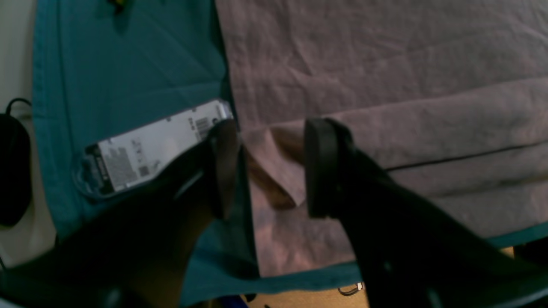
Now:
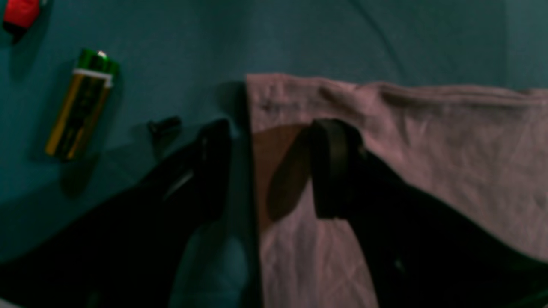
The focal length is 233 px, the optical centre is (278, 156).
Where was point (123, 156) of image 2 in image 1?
[156, 17]
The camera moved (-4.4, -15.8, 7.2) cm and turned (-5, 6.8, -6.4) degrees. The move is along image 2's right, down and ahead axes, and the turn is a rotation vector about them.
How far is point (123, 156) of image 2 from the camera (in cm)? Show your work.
In image 1: (156, 17)
Lens distortion: small
Without the rotation = (156, 17) rotated by (5, -6.8, 6.4) degrees = (129, -40)
Disparity in y = -40 − 156 = -196 px
Pixels from centre = -40 − 156 = -196 px
Depth = (focal length × move down − pixels from centre × move ahead) ÷ disparity = (233 × (-15.8) − (-196) × 7.2) ÷ (-196) = (-3681.4 − (-1411.2)) ÷ (-196) = -2270.2 ÷ (-196) = 11.6 cm
